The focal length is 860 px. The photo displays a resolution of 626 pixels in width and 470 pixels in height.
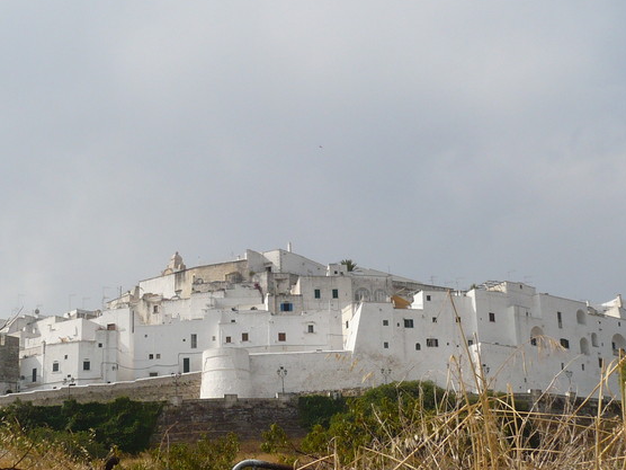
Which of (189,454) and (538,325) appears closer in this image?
(189,454)

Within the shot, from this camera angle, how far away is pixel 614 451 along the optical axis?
360 centimetres

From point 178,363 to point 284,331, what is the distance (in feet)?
21.5

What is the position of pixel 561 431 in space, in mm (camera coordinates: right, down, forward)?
(1097, 871, 3846)

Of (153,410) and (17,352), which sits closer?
(153,410)

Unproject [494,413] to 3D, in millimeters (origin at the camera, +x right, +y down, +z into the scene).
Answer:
(750, 739, 3576)

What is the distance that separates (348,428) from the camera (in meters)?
11.8

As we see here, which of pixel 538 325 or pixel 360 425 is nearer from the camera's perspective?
pixel 360 425

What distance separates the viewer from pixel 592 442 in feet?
12.8

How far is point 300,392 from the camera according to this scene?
41513 mm

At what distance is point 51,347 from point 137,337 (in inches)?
199

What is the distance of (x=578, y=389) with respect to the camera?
143 ft

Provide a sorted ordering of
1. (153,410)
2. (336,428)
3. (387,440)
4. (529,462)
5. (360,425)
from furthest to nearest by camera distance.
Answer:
(153,410), (336,428), (360,425), (387,440), (529,462)

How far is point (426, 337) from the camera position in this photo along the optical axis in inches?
1723

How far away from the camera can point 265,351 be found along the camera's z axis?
151ft

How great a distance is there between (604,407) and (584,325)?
46.7 metres

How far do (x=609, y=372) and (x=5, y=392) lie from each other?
49455 mm

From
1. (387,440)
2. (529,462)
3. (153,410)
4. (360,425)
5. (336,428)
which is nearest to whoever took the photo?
(529,462)

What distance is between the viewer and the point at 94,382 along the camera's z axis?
47.2 metres

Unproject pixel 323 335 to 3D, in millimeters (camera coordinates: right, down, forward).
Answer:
(576, 5576, 47450)

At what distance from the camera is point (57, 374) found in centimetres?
4816

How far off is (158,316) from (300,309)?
9.01 meters

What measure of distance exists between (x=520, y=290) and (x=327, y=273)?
15.8 m
